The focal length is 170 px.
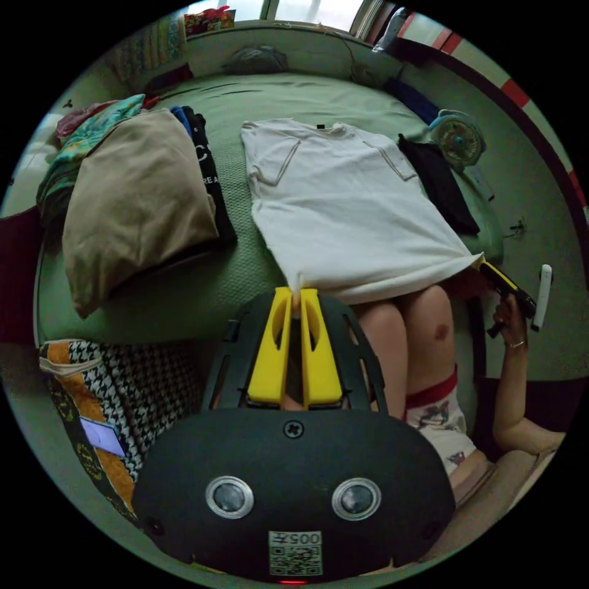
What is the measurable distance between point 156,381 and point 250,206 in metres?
0.67

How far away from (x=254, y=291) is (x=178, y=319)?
194 millimetres

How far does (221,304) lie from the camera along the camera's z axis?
1.159 ft

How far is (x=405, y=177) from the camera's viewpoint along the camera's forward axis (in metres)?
0.46

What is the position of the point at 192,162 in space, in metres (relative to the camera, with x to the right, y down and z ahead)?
(-0.203, -0.267, 0.235)

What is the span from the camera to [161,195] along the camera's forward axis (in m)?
0.21

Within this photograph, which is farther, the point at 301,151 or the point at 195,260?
the point at 301,151

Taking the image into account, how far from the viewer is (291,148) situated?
385 mm

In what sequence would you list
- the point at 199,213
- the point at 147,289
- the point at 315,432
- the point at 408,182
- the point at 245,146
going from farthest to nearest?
the point at 408,182, the point at 245,146, the point at 147,289, the point at 199,213, the point at 315,432

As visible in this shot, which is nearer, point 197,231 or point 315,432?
point 315,432

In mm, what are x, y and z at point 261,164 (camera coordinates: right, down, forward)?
(-95, -354, 368)

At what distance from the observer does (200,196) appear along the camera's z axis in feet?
0.81

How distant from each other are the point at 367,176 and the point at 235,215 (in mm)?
404

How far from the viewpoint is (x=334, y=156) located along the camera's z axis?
0.41 m

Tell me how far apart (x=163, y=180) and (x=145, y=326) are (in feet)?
1.09

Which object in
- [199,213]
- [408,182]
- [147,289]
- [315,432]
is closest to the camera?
[315,432]

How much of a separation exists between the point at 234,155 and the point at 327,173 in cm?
27.0

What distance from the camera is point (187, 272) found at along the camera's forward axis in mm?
332

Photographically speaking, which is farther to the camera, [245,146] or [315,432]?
[245,146]

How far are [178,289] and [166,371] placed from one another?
0.42 meters

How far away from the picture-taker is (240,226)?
0.36m

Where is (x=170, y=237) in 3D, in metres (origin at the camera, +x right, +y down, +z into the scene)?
(-0.223, -0.109, 0.245)

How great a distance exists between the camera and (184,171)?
0.742 ft
